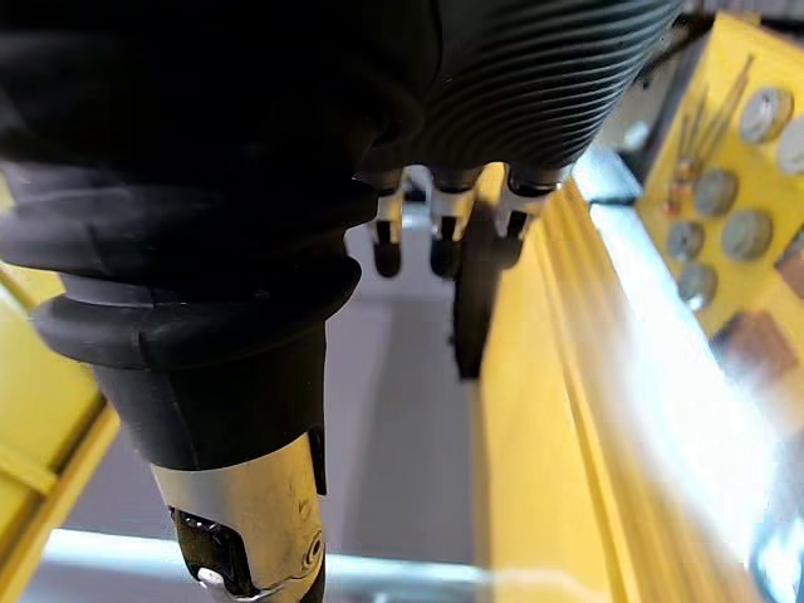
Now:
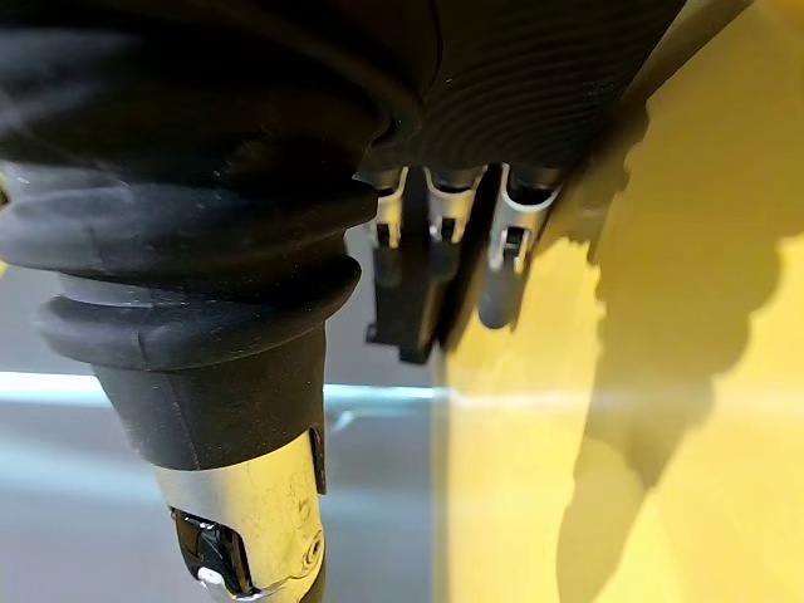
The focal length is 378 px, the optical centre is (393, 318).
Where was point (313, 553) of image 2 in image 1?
on the gripper
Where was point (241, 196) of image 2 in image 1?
on the gripper
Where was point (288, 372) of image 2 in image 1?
on the gripper
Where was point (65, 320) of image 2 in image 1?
on the gripper
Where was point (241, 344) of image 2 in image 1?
on the gripper
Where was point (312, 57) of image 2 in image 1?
on the gripper
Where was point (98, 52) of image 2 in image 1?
on the gripper
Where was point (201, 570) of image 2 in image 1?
on the gripper
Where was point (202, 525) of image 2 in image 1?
on the gripper
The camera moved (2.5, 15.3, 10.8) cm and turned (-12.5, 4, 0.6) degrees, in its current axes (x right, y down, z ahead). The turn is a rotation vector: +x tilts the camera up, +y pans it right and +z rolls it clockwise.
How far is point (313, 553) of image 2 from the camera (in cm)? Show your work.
Same point in image 1: it moves with the camera, so can't triangulate
Depth by eye ≈ 9.6 cm
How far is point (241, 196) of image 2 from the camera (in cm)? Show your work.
Same point in image 1: it moves with the camera, so can't triangulate
Depth by eye ≈ 5.0 cm
